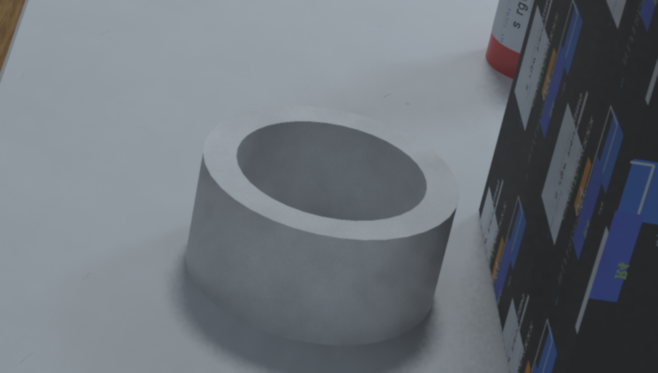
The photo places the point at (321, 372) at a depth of 65cm.
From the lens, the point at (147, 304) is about 67cm away.
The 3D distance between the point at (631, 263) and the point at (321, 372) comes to 14cm.
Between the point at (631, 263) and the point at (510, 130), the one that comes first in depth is the point at (631, 263).
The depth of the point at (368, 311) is 66cm.
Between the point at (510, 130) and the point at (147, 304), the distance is 17cm.
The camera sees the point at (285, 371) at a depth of 65cm.
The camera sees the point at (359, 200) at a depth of 73cm.
